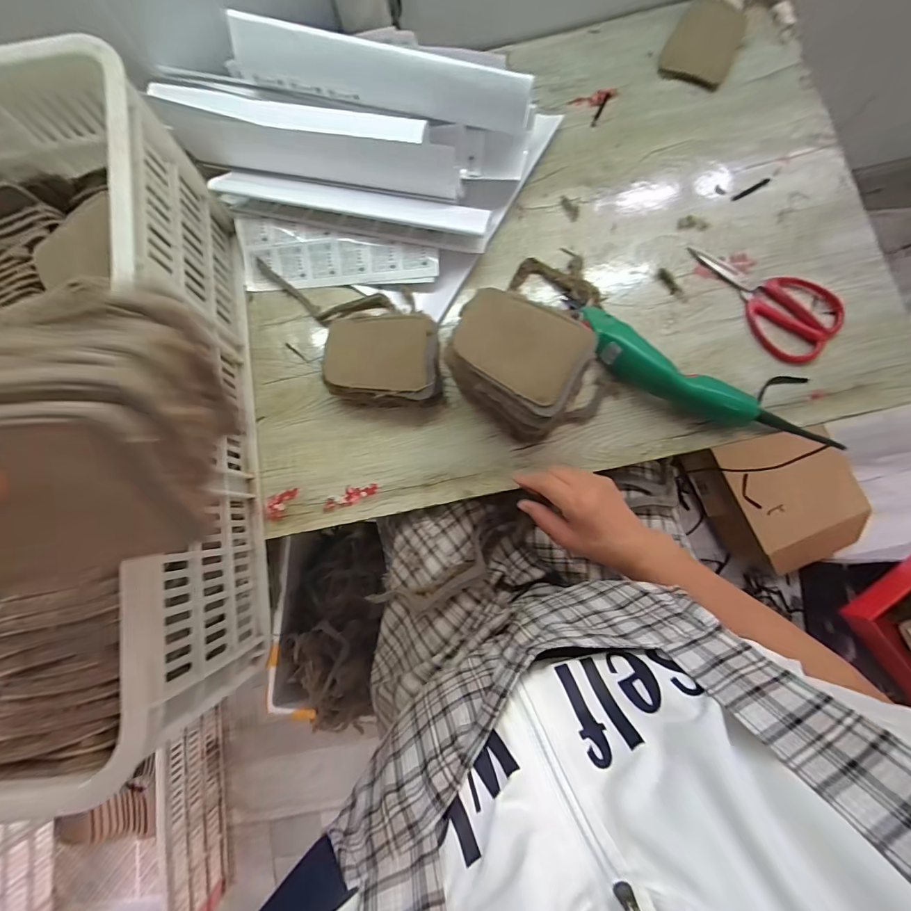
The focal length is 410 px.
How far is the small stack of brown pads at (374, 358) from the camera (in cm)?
47.7
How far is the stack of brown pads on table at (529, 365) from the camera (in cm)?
44.1
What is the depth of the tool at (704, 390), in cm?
46.2
